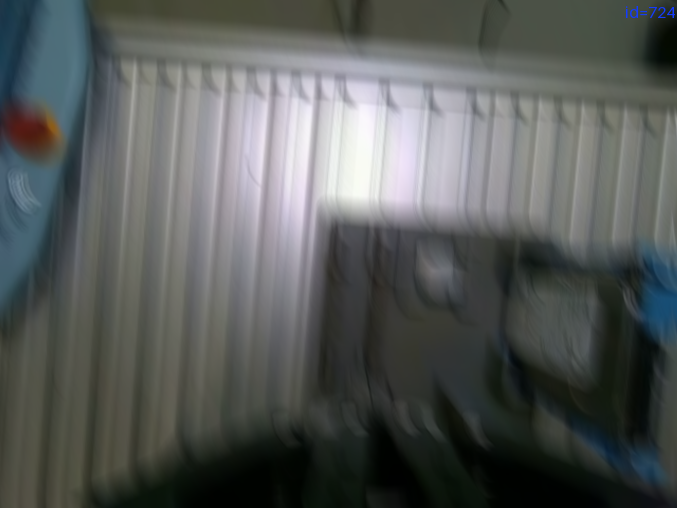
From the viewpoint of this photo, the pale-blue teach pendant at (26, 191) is 33.3 cm away.
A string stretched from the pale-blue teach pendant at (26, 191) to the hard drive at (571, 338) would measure 42.3 cm.
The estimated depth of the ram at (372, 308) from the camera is 36.4 cm.
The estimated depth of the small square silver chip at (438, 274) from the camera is 35.6 cm.
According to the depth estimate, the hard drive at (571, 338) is 27.4 cm from the camera.
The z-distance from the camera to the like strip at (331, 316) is 36.3 cm.
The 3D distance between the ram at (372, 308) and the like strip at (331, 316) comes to 3.7 cm.
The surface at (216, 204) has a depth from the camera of 36.9 cm.
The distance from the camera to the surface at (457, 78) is 37.2 cm.
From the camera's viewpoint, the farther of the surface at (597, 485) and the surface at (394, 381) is the surface at (394, 381).
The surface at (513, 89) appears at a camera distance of 37.2 cm.
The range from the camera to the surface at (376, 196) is 37.2 cm.
